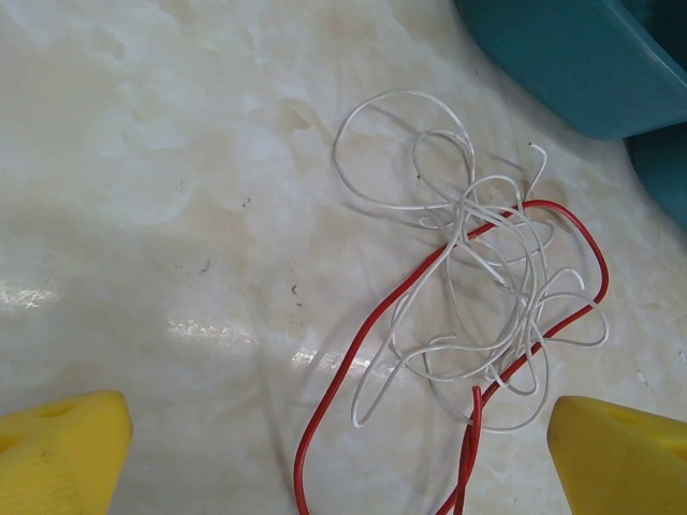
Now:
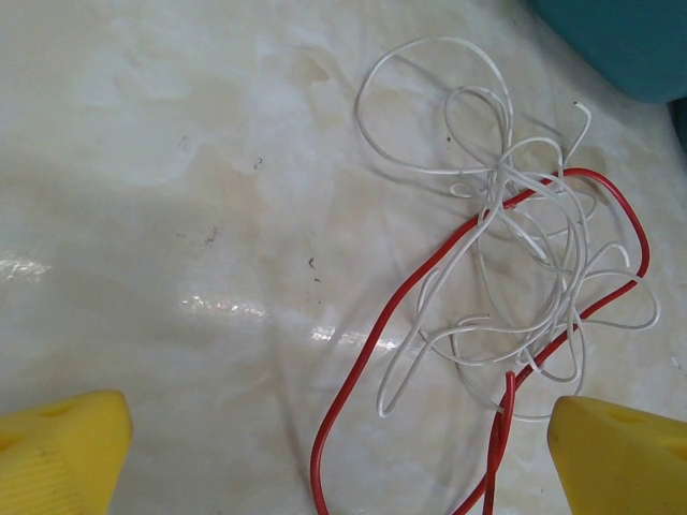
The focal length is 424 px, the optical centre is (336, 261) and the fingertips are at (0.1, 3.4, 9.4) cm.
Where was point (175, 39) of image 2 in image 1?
[174, 97]
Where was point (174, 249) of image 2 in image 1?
[172, 279]
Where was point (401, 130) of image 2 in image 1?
[375, 170]
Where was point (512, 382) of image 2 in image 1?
[479, 396]
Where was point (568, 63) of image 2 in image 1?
[527, 107]
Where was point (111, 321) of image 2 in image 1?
[115, 343]
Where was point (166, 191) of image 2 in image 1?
[165, 228]
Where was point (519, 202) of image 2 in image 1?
[483, 232]
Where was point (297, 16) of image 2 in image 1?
[281, 74]
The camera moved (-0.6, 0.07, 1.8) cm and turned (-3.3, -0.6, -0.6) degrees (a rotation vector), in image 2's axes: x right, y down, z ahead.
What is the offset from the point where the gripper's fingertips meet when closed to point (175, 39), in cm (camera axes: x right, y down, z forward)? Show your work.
Same point in image 1: (174, 97)
Lens distortion: small
Without the rotation = (174, 97) rotated by (3.3, 0.6, 0.6) degrees = (177, 67)
Parallax in y = 67 - 39 = 28 px
Pixels from centre = 67 - 261 = -194 px
Depth = (focal length · move down - pixels from centre · move ahead) / parallax = (424 · 0.07 - (-194) · 1.8) / 28 = (29.68 - (-349.2)) / 28 = 378.88 / 28 = 13.5 cm
Right of the camera ≈ -5.2 cm
Down from the camera ≈ -7.2 cm
Offset = (right, down, depth) - fingertips = (-5.2, -7.2, 13.5) - (0.1, 3.4, 9.4) = (-5.3, -10.6, 4.1) cm
Would the fingertips close on that exact spot? no
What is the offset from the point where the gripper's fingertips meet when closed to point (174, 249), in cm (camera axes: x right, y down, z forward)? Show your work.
Same point in image 1: (172, 279)
Lens distortion: small
Without the rotation = (172, 279) rotated by (3.3, 0.6, 0.6) degrees = (177, 253)
Parallax in y = 253 - 249 = 4 px, too small to triangulate
Depth ≈ 12.4 cm
Right of the camera = (x - centre x) · depth / focal length = (174 - 336) · 12.4 / 424 = -4.7 cm
Down from the camera = (y - centre y) · depth / focal length = (249 - 261) · 12.4 / 424 = -0.4 cm
Offset = (right, down, depth) - fingertips = (-4.7, -0.4, 12.4) - (0.1, 3.4, 9.4) = (-4.8, -3.8, 3.0) cm
Would the fingertips close on that exact spot? no
